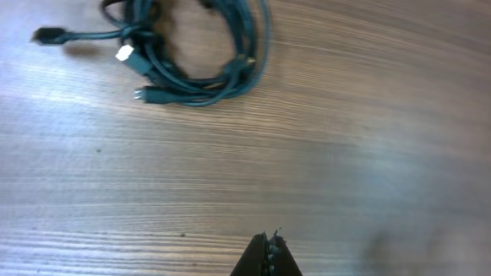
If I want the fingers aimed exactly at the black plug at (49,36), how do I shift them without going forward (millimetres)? 190 left and 59 up
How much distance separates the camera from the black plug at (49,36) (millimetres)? 233
